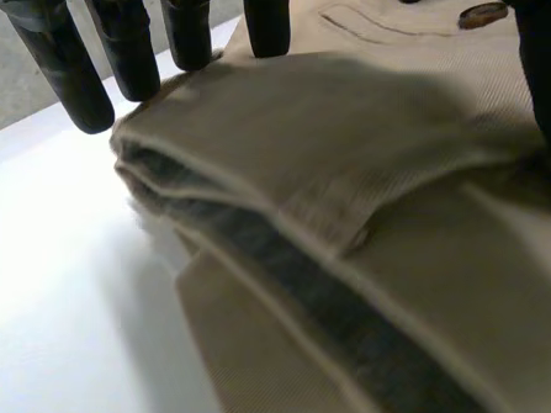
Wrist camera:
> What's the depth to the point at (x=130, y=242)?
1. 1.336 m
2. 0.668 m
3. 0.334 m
3
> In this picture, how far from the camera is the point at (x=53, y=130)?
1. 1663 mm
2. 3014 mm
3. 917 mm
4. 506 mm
4
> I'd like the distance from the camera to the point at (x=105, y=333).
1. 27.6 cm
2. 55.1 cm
1
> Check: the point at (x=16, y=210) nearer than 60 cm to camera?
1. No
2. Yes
2
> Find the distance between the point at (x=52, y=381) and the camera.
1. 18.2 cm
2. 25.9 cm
2
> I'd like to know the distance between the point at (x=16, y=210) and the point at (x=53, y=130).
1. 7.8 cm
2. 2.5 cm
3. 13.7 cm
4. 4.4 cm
3
